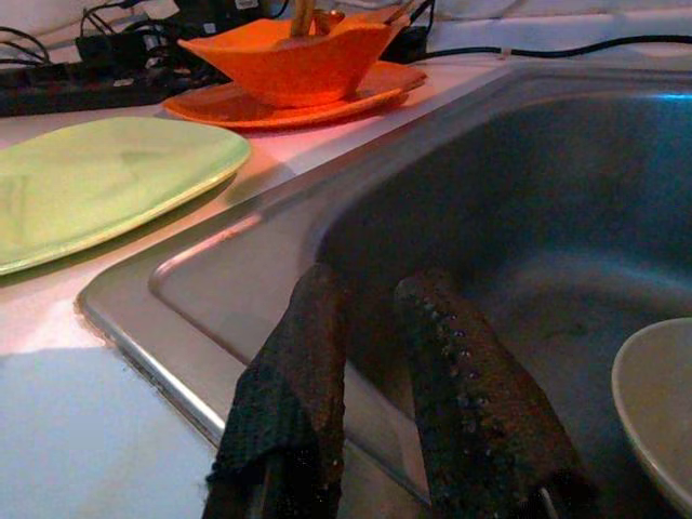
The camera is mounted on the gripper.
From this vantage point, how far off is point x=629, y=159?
approximately 35.2 cm
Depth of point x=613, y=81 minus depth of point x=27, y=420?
approximately 23.1 cm
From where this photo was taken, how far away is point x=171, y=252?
approximately 18.6 cm
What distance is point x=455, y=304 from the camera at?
approximately 8.1 cm
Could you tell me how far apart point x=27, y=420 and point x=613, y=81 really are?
approximately 43.2 cm
